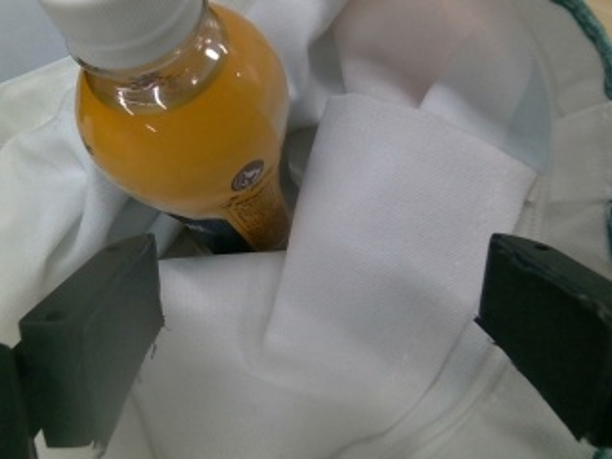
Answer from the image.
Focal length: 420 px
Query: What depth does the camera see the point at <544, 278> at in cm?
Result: It's 7.9 cm away.
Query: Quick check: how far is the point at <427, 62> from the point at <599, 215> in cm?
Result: Best guess: 9.3 cm.
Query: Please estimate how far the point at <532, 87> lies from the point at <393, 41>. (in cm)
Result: roughly 6.2 cm
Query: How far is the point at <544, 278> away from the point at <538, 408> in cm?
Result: About 4.2 cm, straight-line.
